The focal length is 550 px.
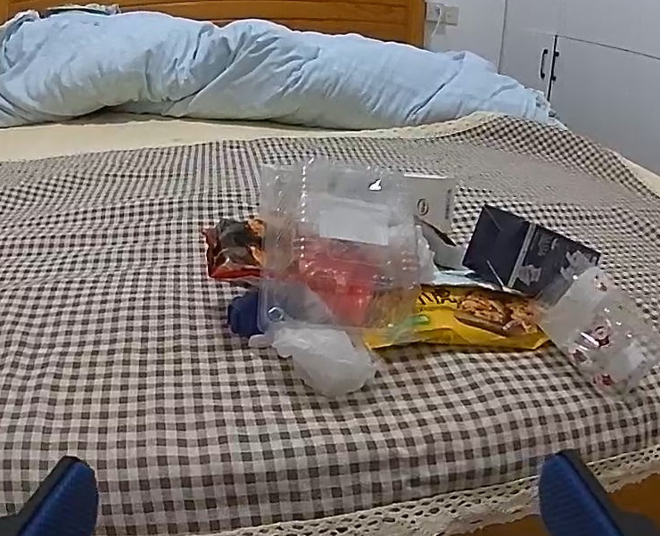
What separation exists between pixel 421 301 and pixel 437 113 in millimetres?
816

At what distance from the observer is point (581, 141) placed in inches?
41.23

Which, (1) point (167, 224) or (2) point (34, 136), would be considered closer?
(1) point (167, 224)

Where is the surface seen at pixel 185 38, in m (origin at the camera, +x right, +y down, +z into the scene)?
(-0.345, -0.560, 1.220)

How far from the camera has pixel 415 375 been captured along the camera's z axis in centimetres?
39.7

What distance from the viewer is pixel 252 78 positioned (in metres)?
1.137

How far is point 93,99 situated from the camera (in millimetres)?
1229

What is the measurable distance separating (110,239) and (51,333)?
0.701 feet

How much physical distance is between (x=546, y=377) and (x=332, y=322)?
17.5 centimetres

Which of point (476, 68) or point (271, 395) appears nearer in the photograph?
point (271, 395)

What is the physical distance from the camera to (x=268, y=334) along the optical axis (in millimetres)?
381

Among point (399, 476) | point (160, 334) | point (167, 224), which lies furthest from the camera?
point (167, 224)

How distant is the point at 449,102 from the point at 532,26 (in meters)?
1.339

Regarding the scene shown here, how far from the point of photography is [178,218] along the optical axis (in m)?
0.664

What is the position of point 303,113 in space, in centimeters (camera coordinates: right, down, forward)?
(-5.6, -33.5, 115.8)

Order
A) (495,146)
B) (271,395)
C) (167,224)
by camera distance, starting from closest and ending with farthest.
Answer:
(271,395) < (167,224) < (495,146)

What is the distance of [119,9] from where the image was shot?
1853 mm

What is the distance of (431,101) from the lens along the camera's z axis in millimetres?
1168

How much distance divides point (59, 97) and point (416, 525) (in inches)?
51.28

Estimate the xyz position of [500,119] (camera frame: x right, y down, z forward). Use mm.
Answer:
(371, -327, 1127)

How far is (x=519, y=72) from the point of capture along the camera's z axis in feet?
7.476

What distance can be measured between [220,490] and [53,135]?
112.2 centimetres

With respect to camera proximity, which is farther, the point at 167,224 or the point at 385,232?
the point at 167,224
